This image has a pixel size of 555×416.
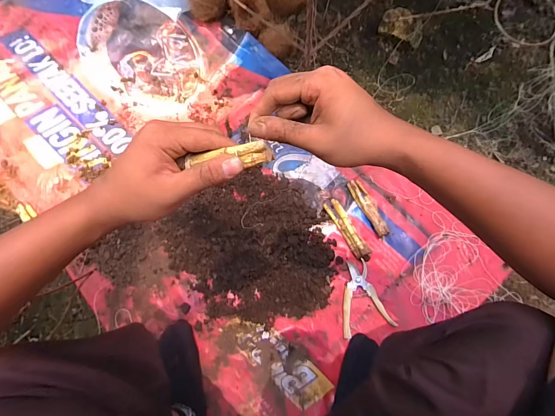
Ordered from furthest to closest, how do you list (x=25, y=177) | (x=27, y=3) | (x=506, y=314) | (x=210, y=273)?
(x=27, y=3)
(x=25, y=177)
(x=210, y=273)
(x=506, y=314)

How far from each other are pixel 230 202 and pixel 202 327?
0.939 feet

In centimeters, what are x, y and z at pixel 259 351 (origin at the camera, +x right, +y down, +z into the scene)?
(-3.7, 29.6, 68.1)

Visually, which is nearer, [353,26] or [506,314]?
[506,314]

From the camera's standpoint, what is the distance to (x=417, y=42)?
0.904m

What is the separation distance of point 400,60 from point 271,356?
2.675 feet

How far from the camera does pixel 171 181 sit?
0.265 meters

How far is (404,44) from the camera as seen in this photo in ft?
2.923

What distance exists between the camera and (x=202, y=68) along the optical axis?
0.924 metres

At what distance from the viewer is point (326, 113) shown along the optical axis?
0.277m

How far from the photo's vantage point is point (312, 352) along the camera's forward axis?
0.677m

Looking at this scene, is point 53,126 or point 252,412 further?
point 53,126

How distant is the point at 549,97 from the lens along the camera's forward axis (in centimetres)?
71.5

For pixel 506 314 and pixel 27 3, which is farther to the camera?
pixel 27 3

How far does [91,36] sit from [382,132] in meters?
1.027

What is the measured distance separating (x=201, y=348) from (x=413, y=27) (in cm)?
95.1

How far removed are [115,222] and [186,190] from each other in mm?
70

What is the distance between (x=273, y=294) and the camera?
0.702m

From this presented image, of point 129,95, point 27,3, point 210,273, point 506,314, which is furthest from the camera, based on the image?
point 27,3

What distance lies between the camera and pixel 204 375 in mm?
670

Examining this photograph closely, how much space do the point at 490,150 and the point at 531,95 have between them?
0.140 m

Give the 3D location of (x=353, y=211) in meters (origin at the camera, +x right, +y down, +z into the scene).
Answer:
(0.177, 0.009, 0.774)

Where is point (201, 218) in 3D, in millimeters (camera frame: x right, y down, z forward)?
(-175, 23, 759)
